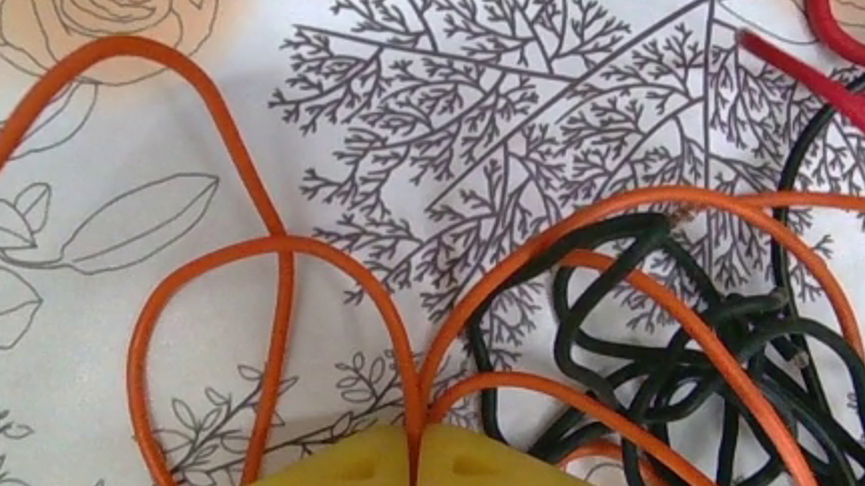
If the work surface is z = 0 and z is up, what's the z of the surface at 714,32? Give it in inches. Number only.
0.0
